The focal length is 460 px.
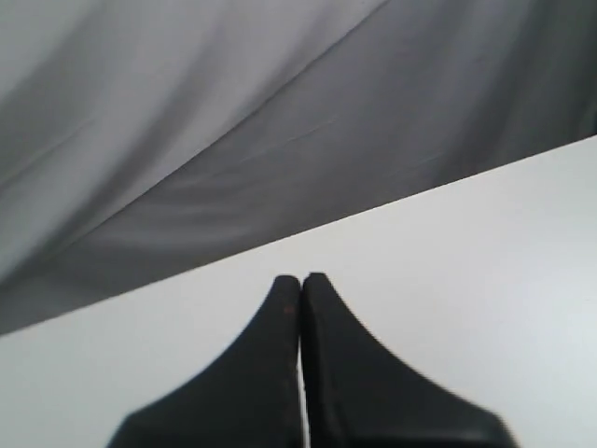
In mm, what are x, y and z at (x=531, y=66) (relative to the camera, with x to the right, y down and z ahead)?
(641, -373, 1268)

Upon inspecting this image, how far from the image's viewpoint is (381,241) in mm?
598

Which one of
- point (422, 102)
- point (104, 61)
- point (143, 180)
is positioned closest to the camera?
point (104, 61)

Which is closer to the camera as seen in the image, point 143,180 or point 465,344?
point 465,344

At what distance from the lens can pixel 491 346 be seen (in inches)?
17.51

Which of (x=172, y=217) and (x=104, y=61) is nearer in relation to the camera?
(x=104, y=61)

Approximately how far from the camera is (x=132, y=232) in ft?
3.724

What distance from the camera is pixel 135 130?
0.978 metres

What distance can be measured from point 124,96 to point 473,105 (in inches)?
36.41

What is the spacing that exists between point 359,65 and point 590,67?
26.32 inches

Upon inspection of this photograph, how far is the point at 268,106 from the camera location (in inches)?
46.04

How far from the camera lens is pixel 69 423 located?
45.2 centimetres

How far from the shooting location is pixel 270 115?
1187mm

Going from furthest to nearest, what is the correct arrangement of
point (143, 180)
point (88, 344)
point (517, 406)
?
point (143, 180) → point (88, 344) → point (517, 406)

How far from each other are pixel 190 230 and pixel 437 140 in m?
0.778

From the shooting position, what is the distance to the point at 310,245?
24.34 inches

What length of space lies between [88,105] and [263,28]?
0.405 m

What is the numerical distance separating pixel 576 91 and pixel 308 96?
0.795 m

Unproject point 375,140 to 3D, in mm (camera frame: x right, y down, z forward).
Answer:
(231, -185, 1349)

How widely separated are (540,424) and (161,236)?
977mm

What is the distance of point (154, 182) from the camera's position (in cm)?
110.4

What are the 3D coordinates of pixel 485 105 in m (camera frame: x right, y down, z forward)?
(0.534, -0.276, 1.309)
